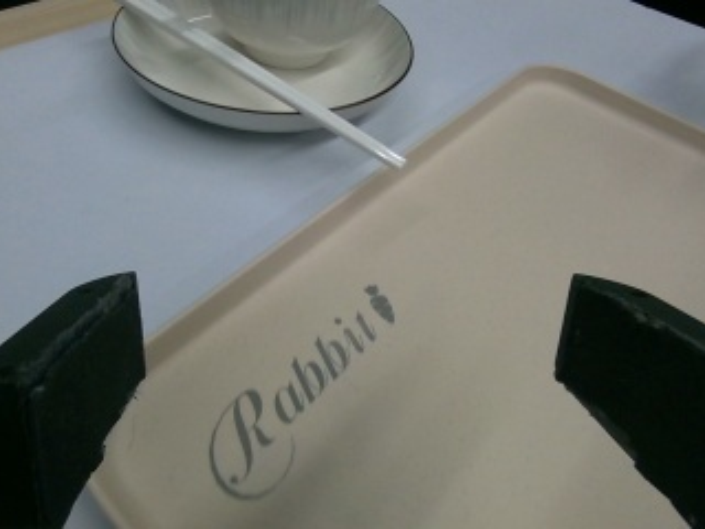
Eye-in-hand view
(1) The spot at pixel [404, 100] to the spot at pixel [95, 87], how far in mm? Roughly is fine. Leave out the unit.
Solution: 197
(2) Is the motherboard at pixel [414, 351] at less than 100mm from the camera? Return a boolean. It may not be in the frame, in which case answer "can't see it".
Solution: can't see it
